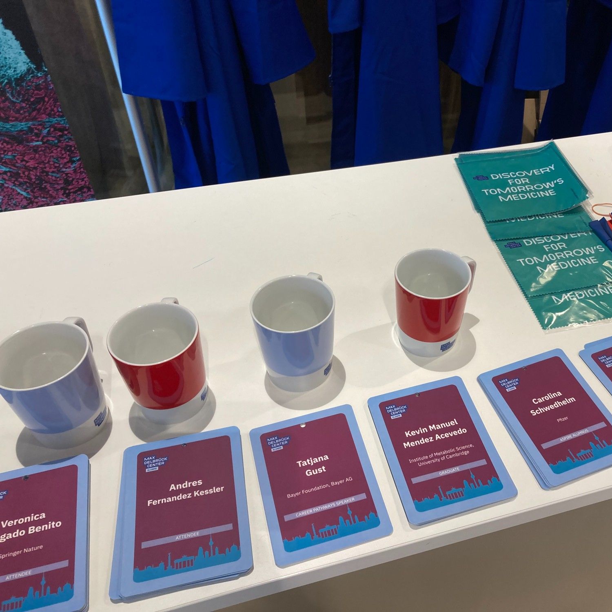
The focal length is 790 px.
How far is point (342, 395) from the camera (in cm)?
74.0
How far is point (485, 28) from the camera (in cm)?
119.9
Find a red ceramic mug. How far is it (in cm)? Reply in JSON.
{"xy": [161, 360], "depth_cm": 69.3}
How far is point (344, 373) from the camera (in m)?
0.76
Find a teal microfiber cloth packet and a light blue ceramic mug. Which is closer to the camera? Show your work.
Teal microfiber cloth packet: at (521, 182), depth ≈ 94.8 cm
Light blue ceramic mug: at (295, 329), depth ≈ 73.2 cm
Comparison: 73.2 < 94.8
Answer: light blue ceramic mug
